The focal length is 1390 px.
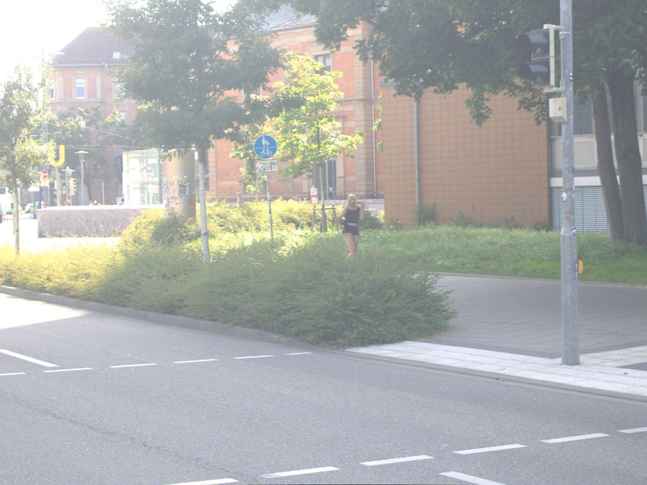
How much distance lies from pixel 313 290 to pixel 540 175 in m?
23.9

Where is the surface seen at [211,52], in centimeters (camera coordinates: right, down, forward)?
(-163, -274, 2015)

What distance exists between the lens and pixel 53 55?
31.5 meters

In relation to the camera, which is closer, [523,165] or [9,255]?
[9,255]

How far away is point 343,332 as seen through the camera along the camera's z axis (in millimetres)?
15516

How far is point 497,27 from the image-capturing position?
25.7 meters

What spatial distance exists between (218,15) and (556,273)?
23.3 feet

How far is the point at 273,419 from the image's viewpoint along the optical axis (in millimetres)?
10510

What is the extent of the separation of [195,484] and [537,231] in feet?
86.4

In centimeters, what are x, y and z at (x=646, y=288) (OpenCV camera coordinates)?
(475, 67, 2033)

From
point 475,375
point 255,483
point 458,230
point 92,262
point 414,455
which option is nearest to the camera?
point 255,483

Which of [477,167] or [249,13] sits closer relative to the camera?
[249,13]

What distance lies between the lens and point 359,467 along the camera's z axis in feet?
27.9

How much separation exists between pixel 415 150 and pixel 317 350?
28.0 meters

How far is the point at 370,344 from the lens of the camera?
15468mm

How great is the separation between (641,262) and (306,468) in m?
16.4

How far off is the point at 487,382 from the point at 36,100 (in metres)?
19.2

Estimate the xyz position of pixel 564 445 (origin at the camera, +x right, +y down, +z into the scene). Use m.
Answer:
(1.59, 1.33, 9.13)

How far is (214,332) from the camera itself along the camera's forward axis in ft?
59.6

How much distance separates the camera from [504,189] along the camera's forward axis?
40766 mm

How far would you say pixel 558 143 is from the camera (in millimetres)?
39341

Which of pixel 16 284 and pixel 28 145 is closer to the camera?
pixel 16 284

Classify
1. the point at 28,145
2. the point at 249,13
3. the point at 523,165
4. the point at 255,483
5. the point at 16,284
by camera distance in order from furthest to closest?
the point at 523,165, the point at 28,145, the point at 16,284, the point at 249,13, the point at 255,483
